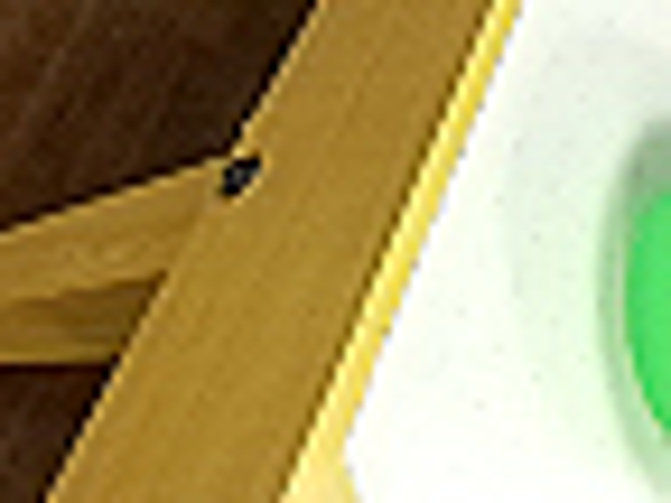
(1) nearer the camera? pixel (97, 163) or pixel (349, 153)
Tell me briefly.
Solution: Pixel (349, 153) is closest.
